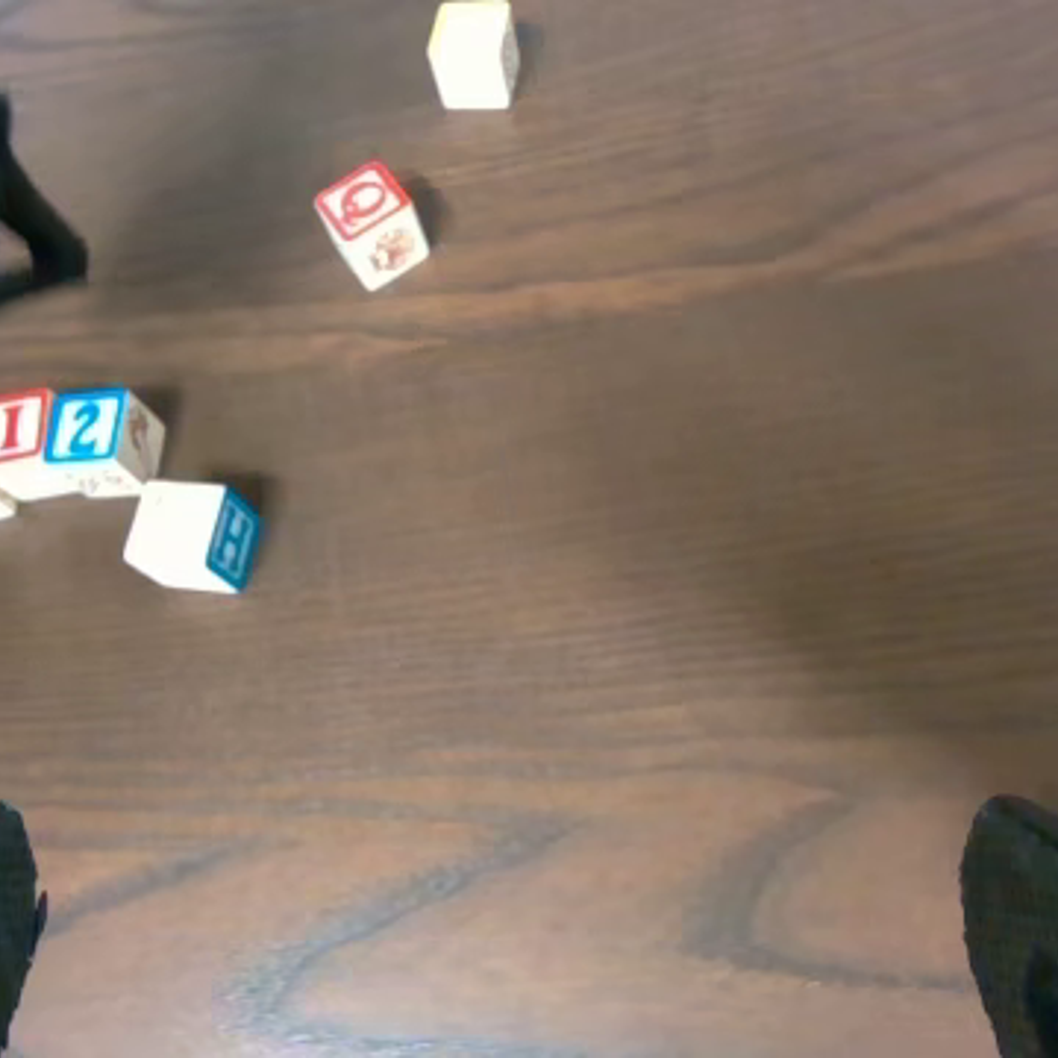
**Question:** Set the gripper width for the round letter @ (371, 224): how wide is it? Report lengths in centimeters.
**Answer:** 3cm.

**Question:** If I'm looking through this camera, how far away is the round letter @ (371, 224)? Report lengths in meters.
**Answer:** 0.36m.

